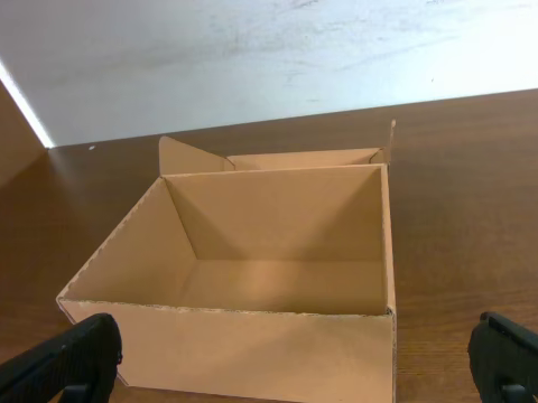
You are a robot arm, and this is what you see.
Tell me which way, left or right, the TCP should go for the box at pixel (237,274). left
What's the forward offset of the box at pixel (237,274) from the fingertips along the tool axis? 0.210 meters
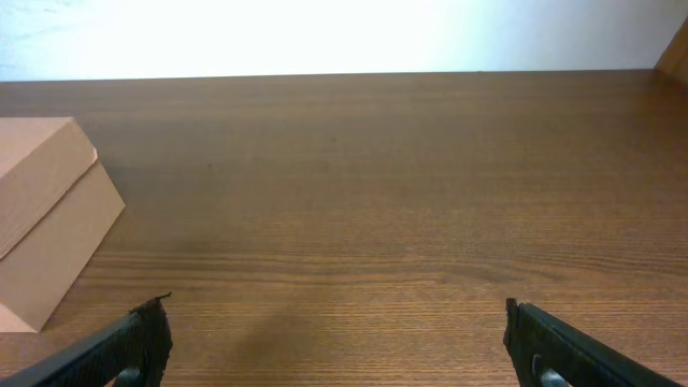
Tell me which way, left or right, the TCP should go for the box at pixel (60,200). left
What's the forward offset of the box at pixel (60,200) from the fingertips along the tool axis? 0.165 meters
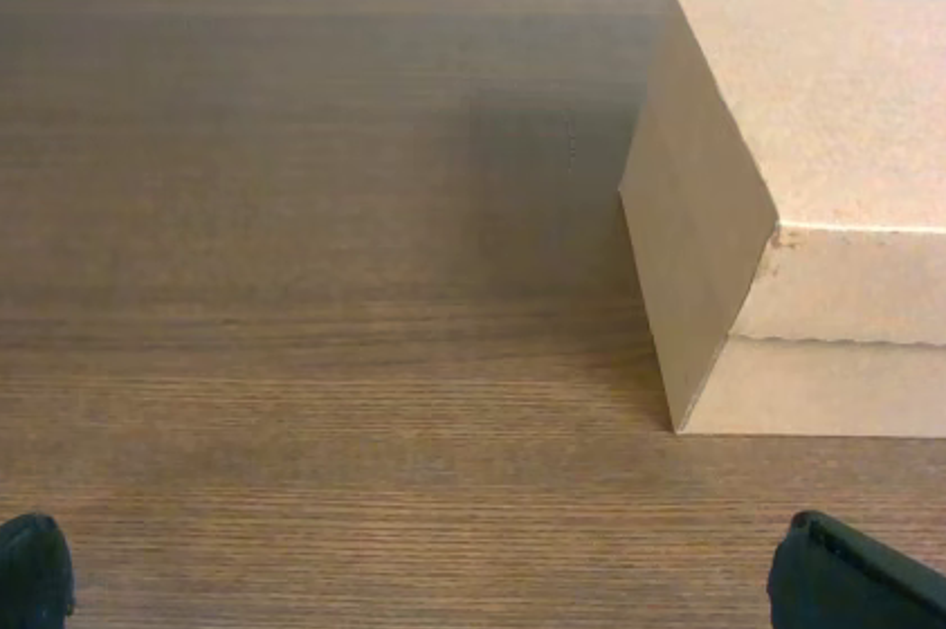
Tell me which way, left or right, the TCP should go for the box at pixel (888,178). right
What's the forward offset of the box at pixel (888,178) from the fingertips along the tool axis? 0.114 meters
